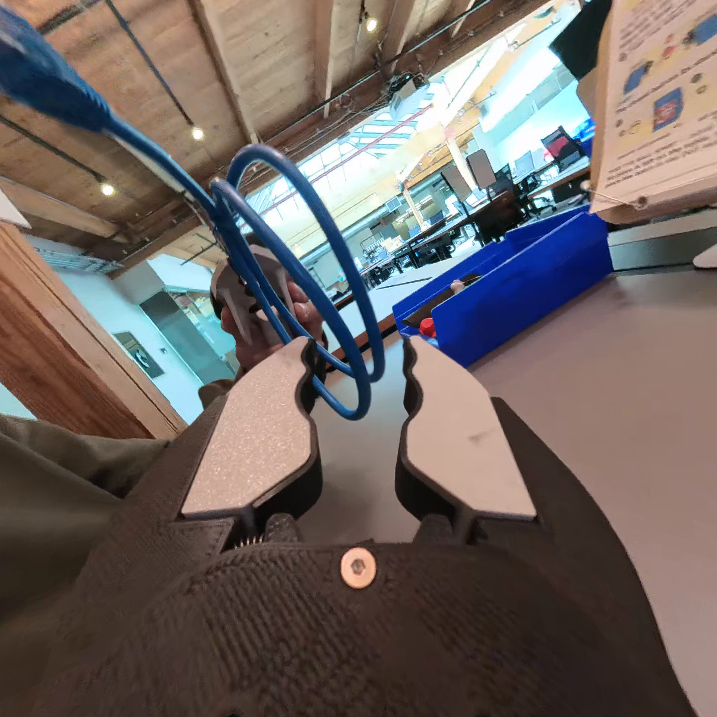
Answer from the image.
larger camera distance the blue bin at [524, 279] or point [9, 708]	the blue bin at [524, 279]
the instruction board at [659, 97] depth	0.280 m
more distant of point [618, 74] / point [695, 702]	point [618, 74]
farther of point [134, 262] and point [322, 69]	point [134, 262]
nearer item, point [185, 481] vs point [570, 366]	point [185, 481]
